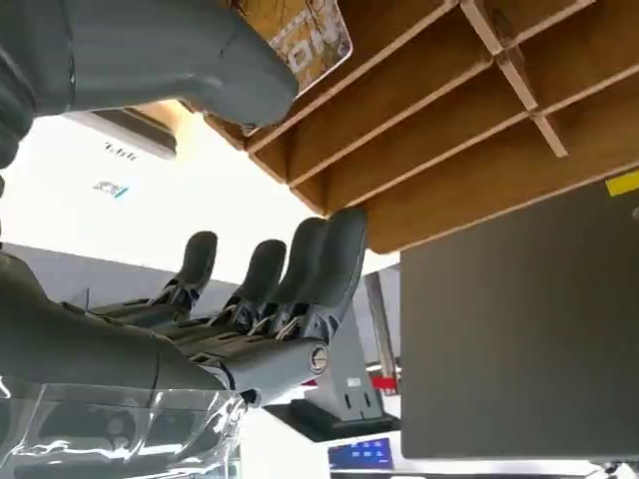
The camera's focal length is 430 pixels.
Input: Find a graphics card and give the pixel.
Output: graphics card not found
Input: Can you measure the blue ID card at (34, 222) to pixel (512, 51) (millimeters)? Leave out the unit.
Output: not in frame
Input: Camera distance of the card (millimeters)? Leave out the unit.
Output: 141
